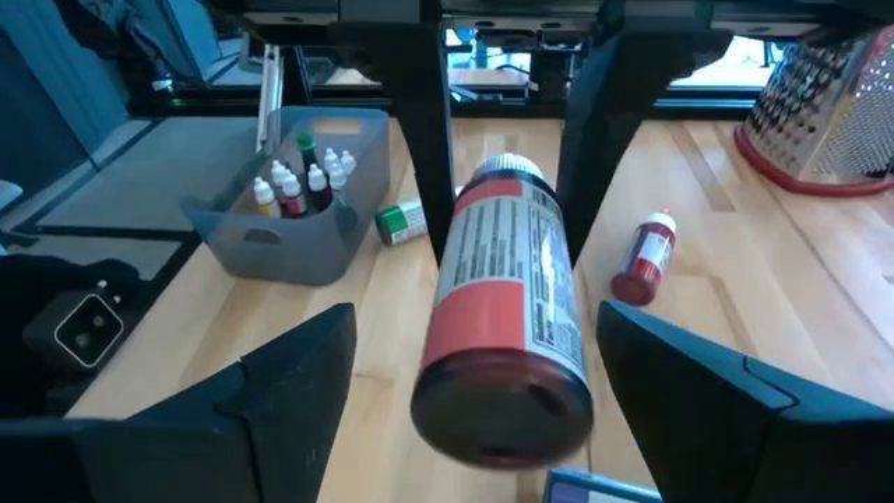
Does nudging the white cap at (266, 197) on its right side, as the camera sees it, move it farther or closer, relative to the small red bottle at (637, 280)?
(1) farther (2) closer
1
If the small red bottle at (637, 280) gets towed away from the middle of the image, which side goes first, left or right?
(1) right (2) left
1
If the robot collected items in top-down order as shown in the photo, which of the white cap at (266, 197) or the small red bottle at (637, 280) would be collected earlier?
(1) the white cap (2) the small red bottle
1
